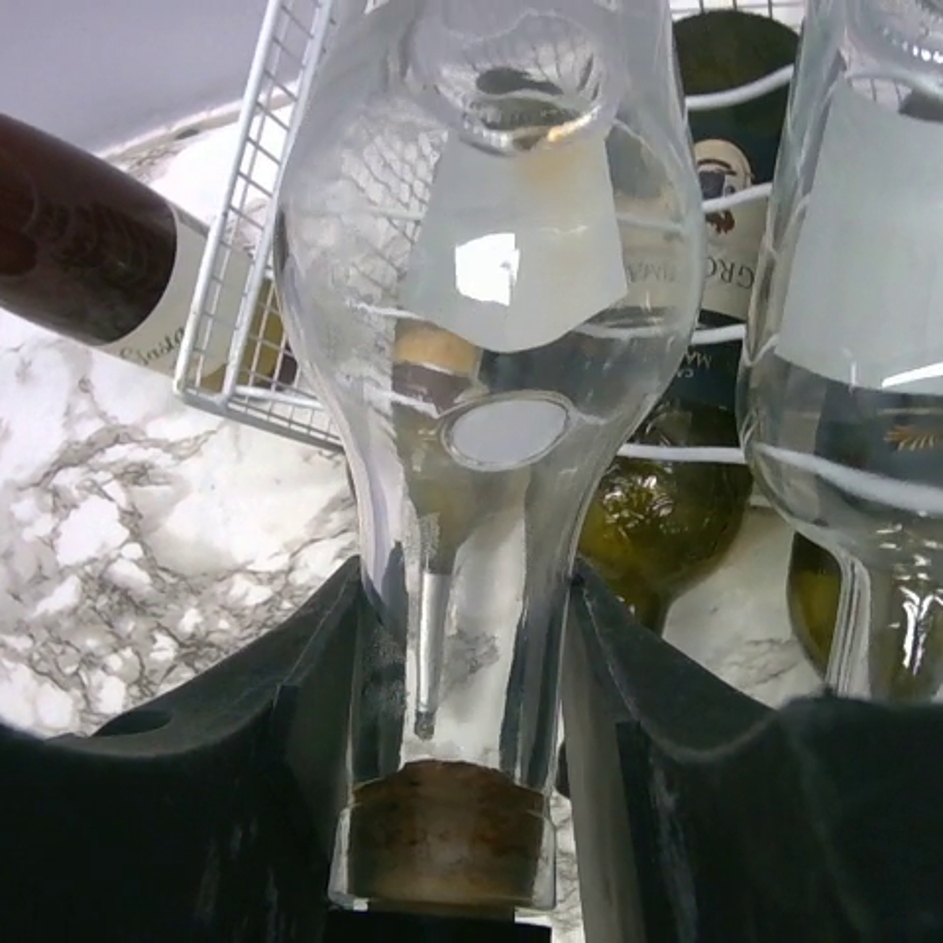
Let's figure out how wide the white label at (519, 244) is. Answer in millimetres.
29 millimetres
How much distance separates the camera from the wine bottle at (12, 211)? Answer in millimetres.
269 millimetres
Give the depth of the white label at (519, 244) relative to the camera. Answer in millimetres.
107 millimetres
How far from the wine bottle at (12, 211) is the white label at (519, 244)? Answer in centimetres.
24.7 centimetres
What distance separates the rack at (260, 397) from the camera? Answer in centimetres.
28.0 centimetres
